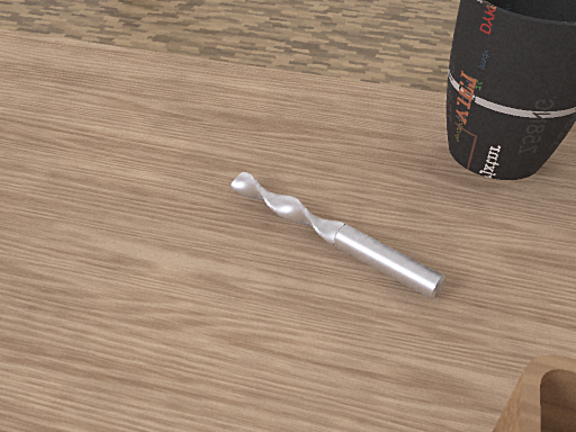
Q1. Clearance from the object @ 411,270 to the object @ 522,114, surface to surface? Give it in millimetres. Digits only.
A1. 81

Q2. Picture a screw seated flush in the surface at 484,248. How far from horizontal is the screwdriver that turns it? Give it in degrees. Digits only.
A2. 90

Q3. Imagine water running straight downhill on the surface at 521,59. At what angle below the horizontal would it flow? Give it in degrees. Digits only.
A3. 88

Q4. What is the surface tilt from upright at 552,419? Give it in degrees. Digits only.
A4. 0

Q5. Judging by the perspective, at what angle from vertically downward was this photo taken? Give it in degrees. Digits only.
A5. 49

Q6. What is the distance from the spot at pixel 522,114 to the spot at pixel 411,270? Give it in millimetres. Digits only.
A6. 95

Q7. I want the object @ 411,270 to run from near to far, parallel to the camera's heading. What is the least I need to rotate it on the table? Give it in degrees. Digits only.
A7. 53

